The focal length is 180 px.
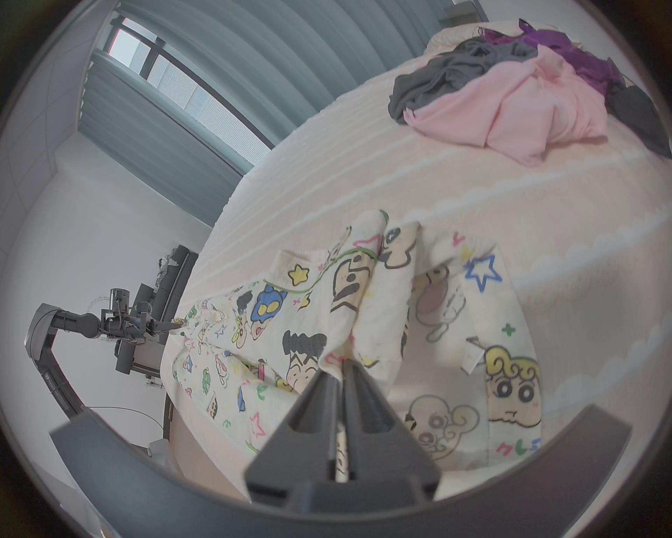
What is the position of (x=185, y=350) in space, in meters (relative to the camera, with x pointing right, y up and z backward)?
(-0.354, -0.192, -0.327)

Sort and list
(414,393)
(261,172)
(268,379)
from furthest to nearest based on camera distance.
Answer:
1. (261,172)
2. (268,379)
3. (414,393)

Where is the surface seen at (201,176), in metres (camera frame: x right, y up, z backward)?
(-1.525, 1.063, -1.631)

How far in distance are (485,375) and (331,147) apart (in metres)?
0.46

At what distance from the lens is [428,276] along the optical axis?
12.2 centimetres

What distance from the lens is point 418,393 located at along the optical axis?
0.09 meters

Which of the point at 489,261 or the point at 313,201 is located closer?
the point at 489,261

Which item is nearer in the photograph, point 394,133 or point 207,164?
point 394,133

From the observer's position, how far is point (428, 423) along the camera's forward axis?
80mm

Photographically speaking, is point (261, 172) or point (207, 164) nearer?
point (261, 172)

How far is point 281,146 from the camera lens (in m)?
0.89

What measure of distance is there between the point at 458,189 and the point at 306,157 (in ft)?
1.44

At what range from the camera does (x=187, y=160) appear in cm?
143.1

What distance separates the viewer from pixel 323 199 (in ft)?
0.87

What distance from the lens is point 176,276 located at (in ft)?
5.64

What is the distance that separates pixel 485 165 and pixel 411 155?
9.5 centimetres

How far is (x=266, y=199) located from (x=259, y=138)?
1413 millimetres

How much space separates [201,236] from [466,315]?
2.91 meters

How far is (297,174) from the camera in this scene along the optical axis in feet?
1.36

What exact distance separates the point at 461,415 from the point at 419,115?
29.6cm

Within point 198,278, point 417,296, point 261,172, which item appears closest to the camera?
point 417,296

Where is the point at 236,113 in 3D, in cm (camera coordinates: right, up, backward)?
(-85.9, 135.5, -114.6)

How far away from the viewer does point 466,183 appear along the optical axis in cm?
13.4
